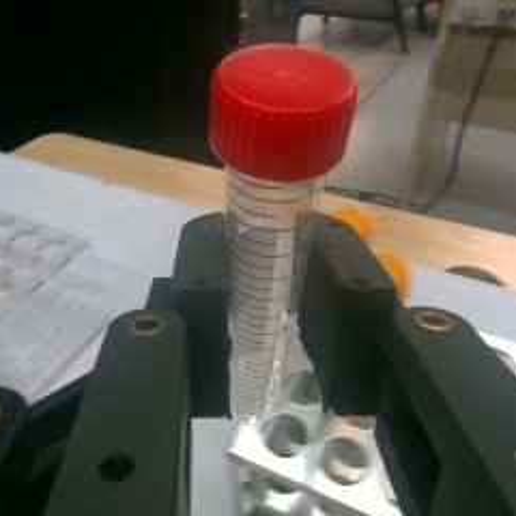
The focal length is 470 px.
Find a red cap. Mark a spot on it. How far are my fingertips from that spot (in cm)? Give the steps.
Where the fingertips would meet: at (266, 285), depth: about 11.2 cm
Red cap: at (282, 87), depth: about 6.2 cm
Ahead = object depth - fingertip depth = 6.2 - 11.2 = -5.0 cm
Right of the fingertips: about -0.2 cm
Down from the fingertips: about -2.9 cm
Straight-line distance = sqrt(ahead^2 + right^2 + down^2) = sqrt((-5.0)^2 + (-0.2)^2 + (-2.9)^2) = 5.8 cm
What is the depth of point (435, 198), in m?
1.657
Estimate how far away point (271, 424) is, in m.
0.182
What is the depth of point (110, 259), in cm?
38.6
